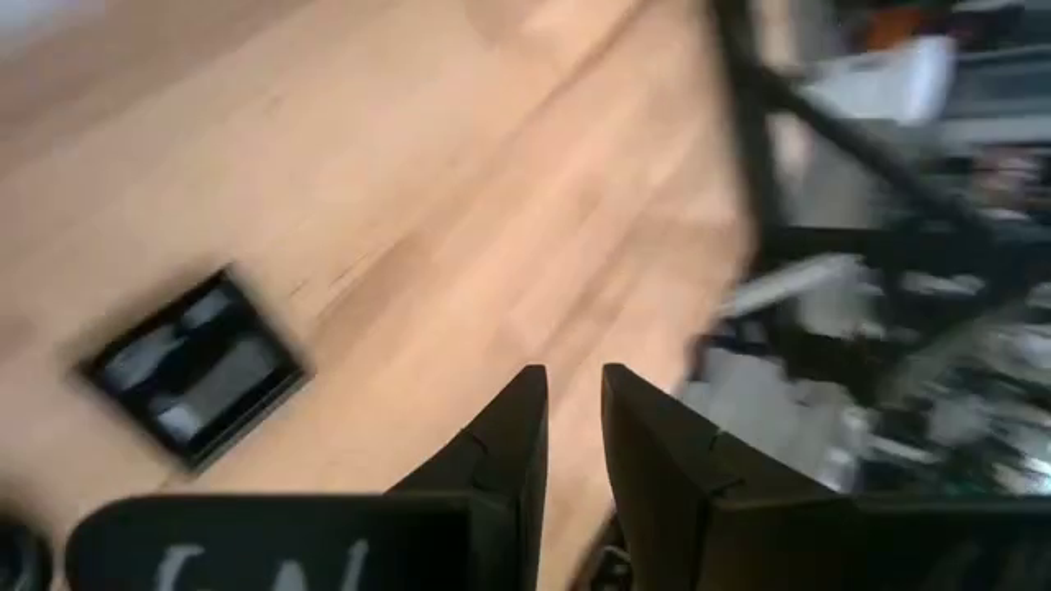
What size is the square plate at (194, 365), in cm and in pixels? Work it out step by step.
True size: about 5.7 cm
Edge pixels: (151, 315), (243, 429)
Size in pixels = sqrt((243 - 151)^2 + (429 - 315)^2) = 146 px
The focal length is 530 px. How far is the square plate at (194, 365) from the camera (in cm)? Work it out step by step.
Depth = focal length * true size / size in pixels = 530 * 5.7 / 146 = 20.7 cm
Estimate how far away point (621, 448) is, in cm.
8.8
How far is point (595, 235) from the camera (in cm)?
40.3
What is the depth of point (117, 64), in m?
0.18
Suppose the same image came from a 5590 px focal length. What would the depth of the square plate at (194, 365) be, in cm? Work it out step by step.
Depth = focal length * true size / size in pixels = 5590 * 5.7 / 146 = 218.2 cm
